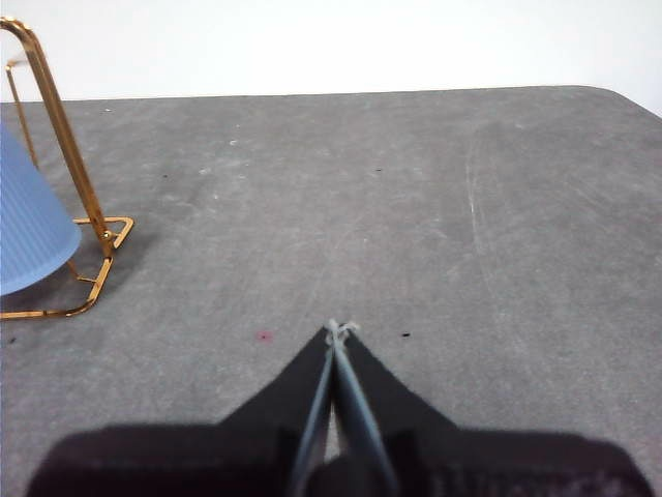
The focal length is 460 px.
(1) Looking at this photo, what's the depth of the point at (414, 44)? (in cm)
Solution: ~69.2 centimetres
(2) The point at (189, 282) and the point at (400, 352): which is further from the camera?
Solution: the point at (189, 282)
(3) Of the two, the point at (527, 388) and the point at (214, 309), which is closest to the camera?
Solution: the point at (527, 388)
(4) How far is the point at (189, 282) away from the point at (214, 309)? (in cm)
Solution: ~3.8 centimetres
